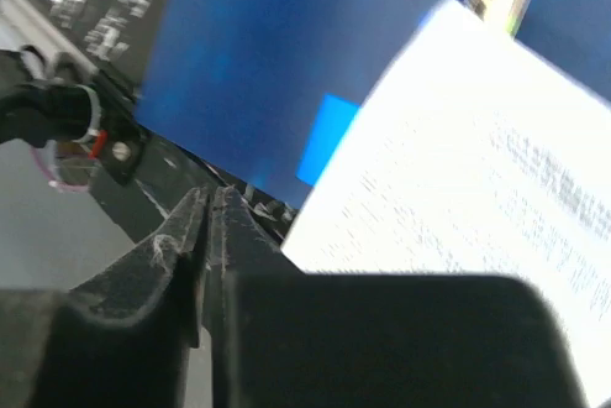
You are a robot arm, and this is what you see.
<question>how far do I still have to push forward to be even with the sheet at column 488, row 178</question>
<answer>0.113 metres.</answer>
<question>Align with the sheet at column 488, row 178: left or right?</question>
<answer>Right.</answer>
